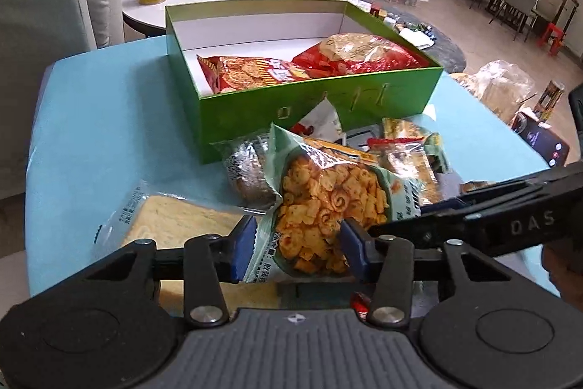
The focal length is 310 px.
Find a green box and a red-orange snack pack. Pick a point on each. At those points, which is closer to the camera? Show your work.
Green box: pixel (263, 27), depth ≈ 40.9 cm
Red-orange snack pack: pixel (226, 74), depth ≈ 27.5 cm
Compare the depths: 27.5 < 40.9
Answer: red-orange snack pack
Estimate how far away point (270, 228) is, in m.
0.154
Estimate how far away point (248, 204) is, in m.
0.226
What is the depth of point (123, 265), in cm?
7.9
